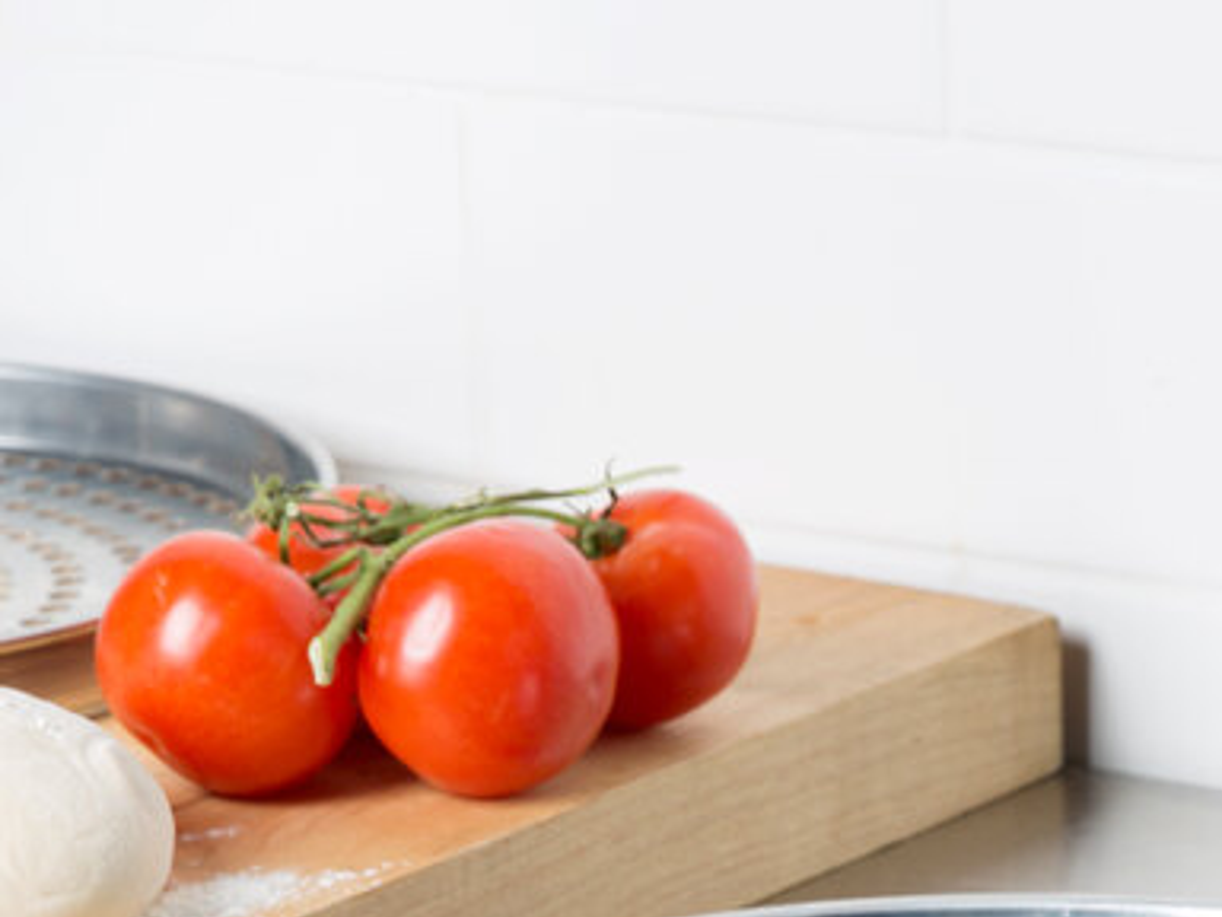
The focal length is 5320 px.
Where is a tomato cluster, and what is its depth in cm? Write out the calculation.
Position in the image: (428, 635)
Edges: (97, 667), (752, 603)
Span in pixels = √((752 − 97)² + (667 − 603)²) = 658 px
Actual span ≈ 16.6 cm
Distance = focal length × actual span / span in pixels = 5320 × 16.6 / 658 = 134.2 cm
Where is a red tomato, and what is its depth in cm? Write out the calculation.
Position in the image: (488, 657)
Edges: (453, 791), (526, 520)
Span in pixels = √((526 − 453)² + (791 − 520)²) = 281 px
Actual span ≈ 7.0 cm
Distance = focal length × actual span / span in pixels = 5320 × 7.0 / 281 = 132.5 cm
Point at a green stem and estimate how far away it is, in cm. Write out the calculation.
Position in the image: (428, 530)
Edges: (313, 638), (628, 479)
Span in pixels = √((628 − 313)² + (638 − 479)²) = 353 px
Actual span ≈ 8.9 cm
Distance = focal length × actual span / span in pixels = 5320 × 8.9 / 353 = 134.1 cm
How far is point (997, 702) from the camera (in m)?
1.463
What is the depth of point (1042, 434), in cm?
147.2
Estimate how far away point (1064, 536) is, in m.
1.480
